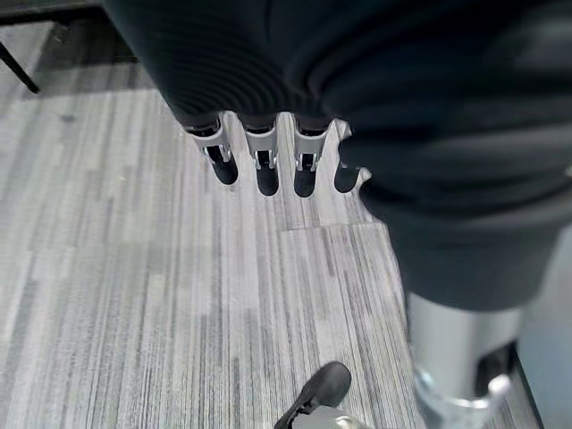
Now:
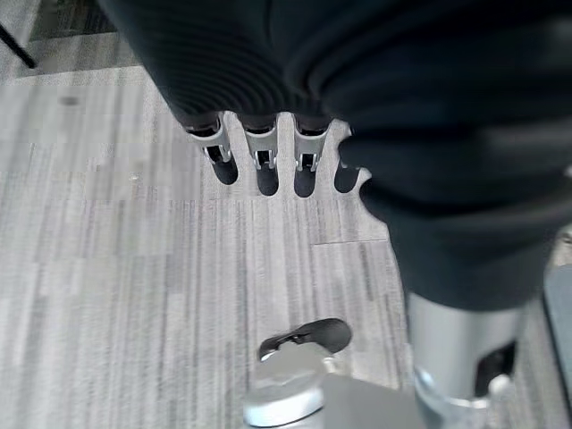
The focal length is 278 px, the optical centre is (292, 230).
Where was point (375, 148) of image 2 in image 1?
on the gripper
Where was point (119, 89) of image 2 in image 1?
[113, 109]
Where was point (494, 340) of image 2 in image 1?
on the gripper
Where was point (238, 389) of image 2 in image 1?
[211, 357]
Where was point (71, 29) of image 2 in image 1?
[72, 62]
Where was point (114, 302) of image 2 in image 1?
[100, 284]
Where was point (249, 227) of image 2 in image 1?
[223, 216]
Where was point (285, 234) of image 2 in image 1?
[254, 221]
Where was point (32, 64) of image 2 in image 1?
[36, 90]
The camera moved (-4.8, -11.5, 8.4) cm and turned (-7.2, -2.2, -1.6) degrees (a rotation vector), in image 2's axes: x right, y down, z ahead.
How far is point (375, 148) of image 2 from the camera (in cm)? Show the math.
In image 1: it moves with the camera, so can't triangulate
Estimated depth ≈ 6.4 cm
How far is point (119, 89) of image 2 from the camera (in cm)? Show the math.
In image 1: (113, 109)
Lens distortion: small
With the camera's turn undone = (113, 109) rotated by (7.2, 2.2, 1.6) degrees = (121, 63)
Disparity in y = 63 - 89 = -26 px
Pixels from centre = 63 - 230 = -167 px
Depth = (focal length * move down - pixels from centre * move ahead) / disparity = (278 * (-11.5) - (-167) * 8.4) / (-26) = (-3197 - (-1402.8)) / (-26) = -1794.2 / (-26) = 69.0 cm
